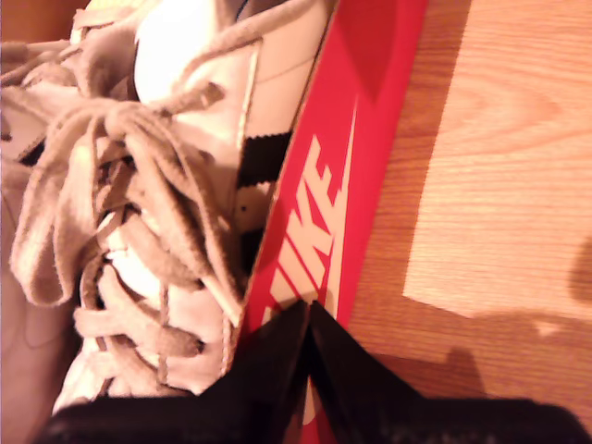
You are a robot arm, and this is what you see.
[request] Who's closer to the camera, the spot at column 282, row 372 or the spot at column 191, row 299?
A) the spot at column 282, row 372
B) the spot at column 191, row 299
[reply] A
[request] What's the camera's distance to the spot at column 111, row 322?
A) 26.1 cm
B) 12.6 cm
C) 54.2 cm
[reply] B
[request] Work out how far the spot at column 376, row 193 is from the camera's viewpoint.
A) 8.7 cm
B) 18.5 cm
[reply] B
[request] Straight-line distance, the spot at column 506, row 353 to the spot at column 376, row 193?
A) 12.7 cm
B) 8.0 cm
[reply] B
[request] Is the spot at column 506, row 353 in excess of 10 cm from the lens?
A) Yes
B) No
[reply] A
